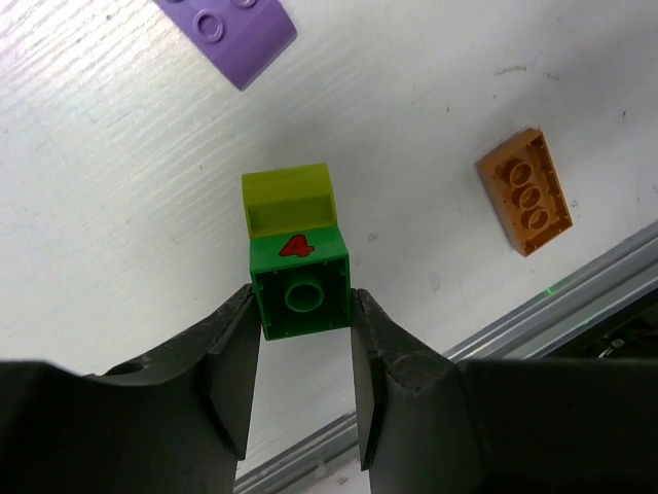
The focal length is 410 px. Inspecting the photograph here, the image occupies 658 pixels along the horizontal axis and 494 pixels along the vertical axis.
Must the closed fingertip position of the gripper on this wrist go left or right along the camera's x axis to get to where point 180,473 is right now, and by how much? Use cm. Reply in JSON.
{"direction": "left", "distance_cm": 1.9}

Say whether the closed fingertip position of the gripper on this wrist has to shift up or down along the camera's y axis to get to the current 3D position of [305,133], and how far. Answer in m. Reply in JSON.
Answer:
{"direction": "up", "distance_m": 0.069}

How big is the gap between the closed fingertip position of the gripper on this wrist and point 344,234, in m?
0.07

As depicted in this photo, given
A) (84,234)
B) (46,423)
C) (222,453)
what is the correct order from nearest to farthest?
(46,423) < (222,453) < (84,234)

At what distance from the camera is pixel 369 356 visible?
0.09 m

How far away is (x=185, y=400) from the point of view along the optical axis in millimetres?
66

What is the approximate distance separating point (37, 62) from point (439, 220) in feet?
0.62

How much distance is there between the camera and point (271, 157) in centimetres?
18.1

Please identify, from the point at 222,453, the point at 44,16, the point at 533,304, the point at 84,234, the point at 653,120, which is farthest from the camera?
the point at 533,304

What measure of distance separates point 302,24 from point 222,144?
5.8 cm

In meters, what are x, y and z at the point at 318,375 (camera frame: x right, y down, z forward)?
(-0.002, 0.077, 0.250)

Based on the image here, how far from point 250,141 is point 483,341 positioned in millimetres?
200

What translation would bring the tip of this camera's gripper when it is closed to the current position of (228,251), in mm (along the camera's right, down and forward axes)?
(-40, -16, 48)

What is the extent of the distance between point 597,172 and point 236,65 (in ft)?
0.67

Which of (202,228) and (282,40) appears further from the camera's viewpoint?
(202,228)

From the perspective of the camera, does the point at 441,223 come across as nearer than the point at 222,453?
No

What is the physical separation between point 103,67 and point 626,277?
0.33 metres

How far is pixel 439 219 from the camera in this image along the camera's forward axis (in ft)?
0.71

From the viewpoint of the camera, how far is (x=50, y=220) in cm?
17.2

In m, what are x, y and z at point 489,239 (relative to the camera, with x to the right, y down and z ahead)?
(0.096, -0.007, 0.230)

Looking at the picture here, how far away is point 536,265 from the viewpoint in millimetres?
247

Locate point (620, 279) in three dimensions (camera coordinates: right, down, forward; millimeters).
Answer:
(207, 20, 276)

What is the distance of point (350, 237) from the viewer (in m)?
0.21

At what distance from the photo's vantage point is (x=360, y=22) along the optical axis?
0.16 m

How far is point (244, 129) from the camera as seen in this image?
0.567 feet

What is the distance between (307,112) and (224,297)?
3.97 inches
